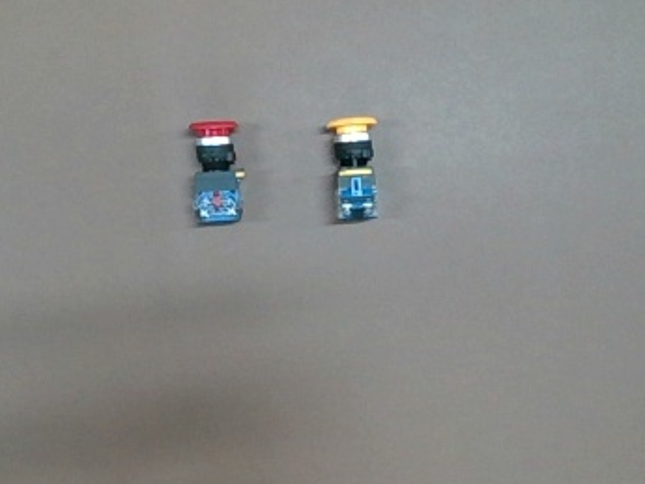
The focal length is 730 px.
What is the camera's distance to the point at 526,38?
1.905 ft

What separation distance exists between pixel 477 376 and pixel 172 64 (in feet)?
1.15

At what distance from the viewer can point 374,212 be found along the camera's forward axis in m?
0.56

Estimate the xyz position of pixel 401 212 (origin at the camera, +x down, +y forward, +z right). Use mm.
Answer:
(-23, 588, 62)

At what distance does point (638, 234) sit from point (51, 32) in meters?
0.49

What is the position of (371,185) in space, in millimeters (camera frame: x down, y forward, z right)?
(-42, 557, 36)

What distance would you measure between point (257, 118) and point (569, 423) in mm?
359

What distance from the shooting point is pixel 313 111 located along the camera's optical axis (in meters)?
0.58

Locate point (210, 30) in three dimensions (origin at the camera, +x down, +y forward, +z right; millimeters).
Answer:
(-164, 573, -88)

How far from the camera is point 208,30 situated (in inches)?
22.54

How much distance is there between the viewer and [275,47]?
1.887 ft

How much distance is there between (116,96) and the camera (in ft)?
1.88

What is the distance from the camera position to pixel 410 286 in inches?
23.31

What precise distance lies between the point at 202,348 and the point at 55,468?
16.7cm

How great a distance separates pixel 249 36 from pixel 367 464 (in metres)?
0.36

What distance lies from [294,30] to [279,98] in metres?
0.05

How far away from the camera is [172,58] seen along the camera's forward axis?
1.881 ft

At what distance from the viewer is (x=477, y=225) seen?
59.0 cm
